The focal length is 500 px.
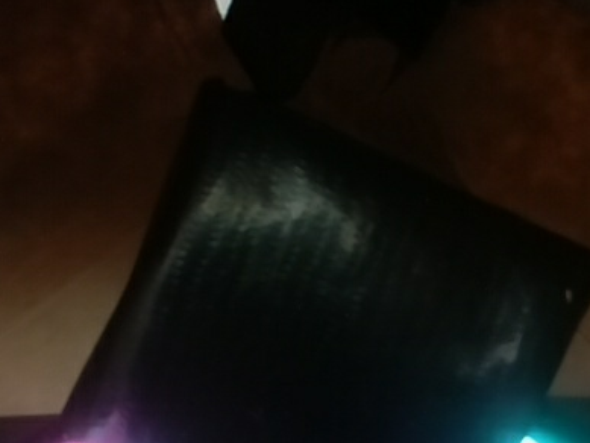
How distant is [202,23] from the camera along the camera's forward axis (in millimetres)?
86

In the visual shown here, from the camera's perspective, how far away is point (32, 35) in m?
0.076

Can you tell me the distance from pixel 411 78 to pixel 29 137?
0.198ft

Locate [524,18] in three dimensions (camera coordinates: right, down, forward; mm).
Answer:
(32, -29, 72)

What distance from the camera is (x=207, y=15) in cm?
8.6

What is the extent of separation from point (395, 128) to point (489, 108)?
1.4 cm

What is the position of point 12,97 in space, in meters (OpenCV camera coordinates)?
(-0.043, -0.019, 0.076)

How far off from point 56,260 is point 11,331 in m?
0.013

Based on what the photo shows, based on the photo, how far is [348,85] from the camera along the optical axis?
82mm

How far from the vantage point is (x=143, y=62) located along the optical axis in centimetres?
8.4

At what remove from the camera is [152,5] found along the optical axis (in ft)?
0.271

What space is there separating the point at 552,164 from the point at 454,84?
0.77 inches

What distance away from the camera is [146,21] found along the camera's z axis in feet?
0.272

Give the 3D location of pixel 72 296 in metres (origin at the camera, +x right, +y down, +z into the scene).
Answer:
(-0.035, 0.012, 0.077)

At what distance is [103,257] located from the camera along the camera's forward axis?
0.264ft

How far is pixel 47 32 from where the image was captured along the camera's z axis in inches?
3.02

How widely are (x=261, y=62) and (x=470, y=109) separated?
1.36 inches
